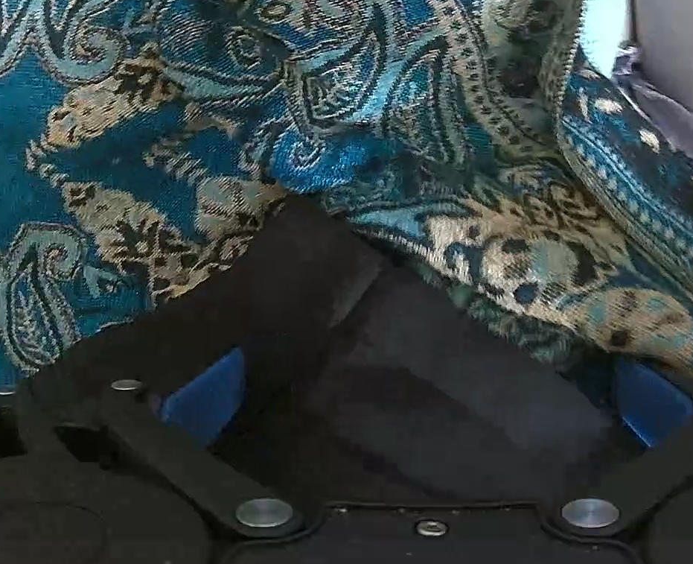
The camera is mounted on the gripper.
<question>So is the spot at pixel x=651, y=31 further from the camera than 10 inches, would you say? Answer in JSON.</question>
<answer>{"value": false}</answer>
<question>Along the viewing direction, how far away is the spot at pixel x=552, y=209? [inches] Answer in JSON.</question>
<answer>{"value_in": 5.9}</answer>
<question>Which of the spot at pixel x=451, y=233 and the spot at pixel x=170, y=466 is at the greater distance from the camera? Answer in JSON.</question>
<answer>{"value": "spot at pixel x=451, y=233"}</answer>
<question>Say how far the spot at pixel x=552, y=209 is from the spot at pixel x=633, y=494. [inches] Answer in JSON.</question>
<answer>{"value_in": 4.1}</answer>
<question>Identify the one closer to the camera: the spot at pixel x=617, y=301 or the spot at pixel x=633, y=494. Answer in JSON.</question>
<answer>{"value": "spot at pixel x=633, y=494"}</answer>
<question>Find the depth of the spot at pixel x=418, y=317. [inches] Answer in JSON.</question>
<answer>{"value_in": 5.5}</answer>
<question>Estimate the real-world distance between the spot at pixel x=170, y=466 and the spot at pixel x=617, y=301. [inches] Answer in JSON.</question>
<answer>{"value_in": 4.4}</answer>
